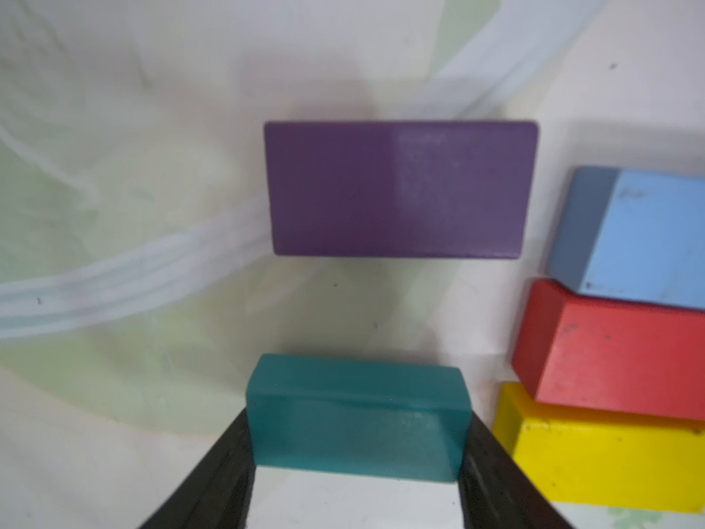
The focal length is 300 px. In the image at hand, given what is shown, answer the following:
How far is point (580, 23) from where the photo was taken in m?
0.07

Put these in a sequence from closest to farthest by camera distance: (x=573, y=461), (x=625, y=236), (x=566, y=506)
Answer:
(x=625, y=236) < (x=573, y=461) < (x=566, y=506)

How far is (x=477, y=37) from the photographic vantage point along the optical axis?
0.07 m

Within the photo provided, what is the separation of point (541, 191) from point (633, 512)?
0.415 ft

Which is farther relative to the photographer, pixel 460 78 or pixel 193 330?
pixel 193 330

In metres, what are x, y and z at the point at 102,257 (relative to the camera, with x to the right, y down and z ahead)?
(-0.078, -0.002, 0.095)

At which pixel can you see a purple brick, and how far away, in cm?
[398, 188], 6.8 cm

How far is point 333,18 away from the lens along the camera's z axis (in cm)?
7.1

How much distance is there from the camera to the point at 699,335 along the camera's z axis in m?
0.07

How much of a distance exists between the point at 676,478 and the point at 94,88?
19.7cm

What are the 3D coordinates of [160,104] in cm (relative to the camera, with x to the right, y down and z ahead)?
(-5.2, -4.0, 8.0)

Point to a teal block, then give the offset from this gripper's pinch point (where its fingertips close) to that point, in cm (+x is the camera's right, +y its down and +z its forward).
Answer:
(356,403), offset (-0.1, -1.3, -1.7)

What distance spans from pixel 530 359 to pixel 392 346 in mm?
39

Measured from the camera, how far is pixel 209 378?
107 mm

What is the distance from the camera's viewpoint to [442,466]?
8.4 cm

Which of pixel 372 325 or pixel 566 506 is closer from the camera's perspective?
pixel 372 325

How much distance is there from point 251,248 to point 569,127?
0.301 feet

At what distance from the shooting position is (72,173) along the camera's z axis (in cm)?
8.7

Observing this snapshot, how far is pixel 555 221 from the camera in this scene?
80mm
